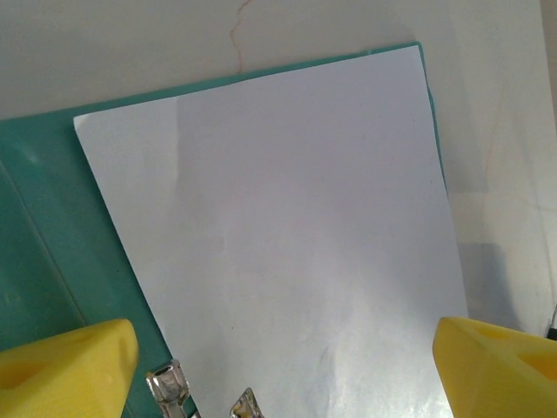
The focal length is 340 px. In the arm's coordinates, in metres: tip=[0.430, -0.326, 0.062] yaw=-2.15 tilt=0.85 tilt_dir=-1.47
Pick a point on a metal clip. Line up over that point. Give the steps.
Metal clip: pixel (169, 390)
Going straight down, the gripper lands at: (214, 310)
Error right in the picture ≈ -0.022 m
Error up in the picture ≈ -0.016 m
Picture right, in the arm's axes = (cos(yaw), sin(yaw)) = (cos(-2.15), sin(-2.15)) = (-0.547, -0.837)
Picture up, in the arm's axes = (-sin(yaw), cos(yaw)) = (0.837, -0.547)
Move = error right × picture right + error up × picture up = -0.022 × (-0.547, -0.837) + (-0.016) × (0.837, -0.547) = (-0.001, 0.027) m
New position = tip + move = (0.430, -0.326) + (-0.001, 0.027) = (0.429, -0.299) m
Distance to move = √((-0.001)² + 0.027²) = 0.027 m
Lined up already (within 0.02 m)? 0.027 ≥ 0.02, so no
